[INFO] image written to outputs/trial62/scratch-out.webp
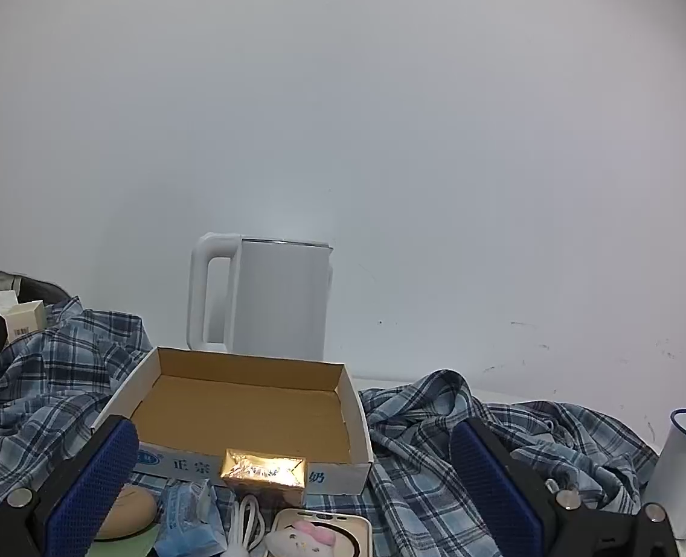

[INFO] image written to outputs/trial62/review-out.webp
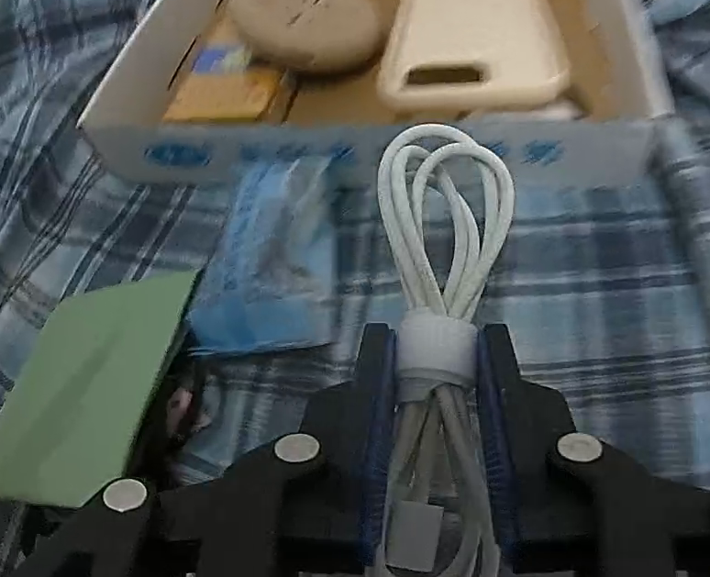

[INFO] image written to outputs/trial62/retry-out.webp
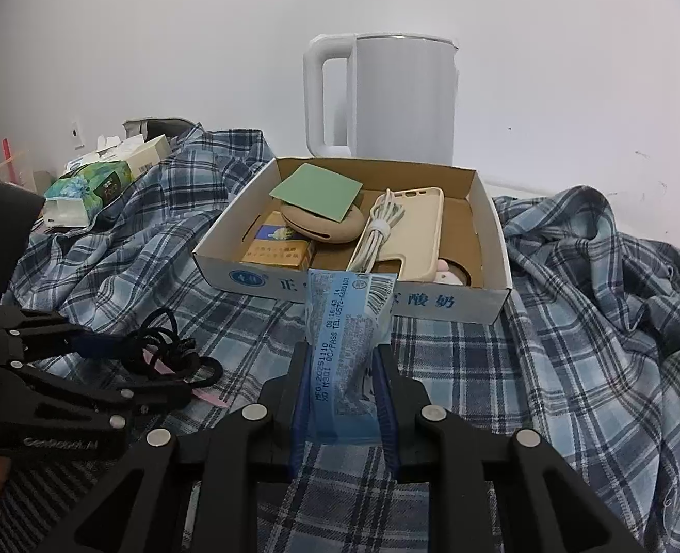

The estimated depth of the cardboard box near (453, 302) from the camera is 20.6cm.
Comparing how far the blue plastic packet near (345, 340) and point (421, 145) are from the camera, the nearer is the blue plastic packet near (345, 340).
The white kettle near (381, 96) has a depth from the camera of 32.0cm.
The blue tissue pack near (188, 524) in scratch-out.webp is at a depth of 16.9cm.
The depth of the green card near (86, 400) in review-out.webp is 15.6cm.
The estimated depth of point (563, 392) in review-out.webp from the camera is 15.9cm.
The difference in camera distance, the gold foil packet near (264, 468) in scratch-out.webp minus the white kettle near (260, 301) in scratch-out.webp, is -26.2cm.
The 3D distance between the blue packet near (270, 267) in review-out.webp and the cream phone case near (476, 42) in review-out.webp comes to 14.9cm.
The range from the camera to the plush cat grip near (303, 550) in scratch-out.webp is 17.8cm.
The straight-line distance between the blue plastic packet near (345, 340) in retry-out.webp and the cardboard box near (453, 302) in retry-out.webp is 11.8cm.
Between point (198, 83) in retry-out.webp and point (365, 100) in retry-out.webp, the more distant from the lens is point (198, 83) in retry-out.webp.
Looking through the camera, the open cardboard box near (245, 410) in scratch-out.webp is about 38.0cm away.
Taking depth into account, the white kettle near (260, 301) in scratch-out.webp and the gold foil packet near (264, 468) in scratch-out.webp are 28.2cm apart.
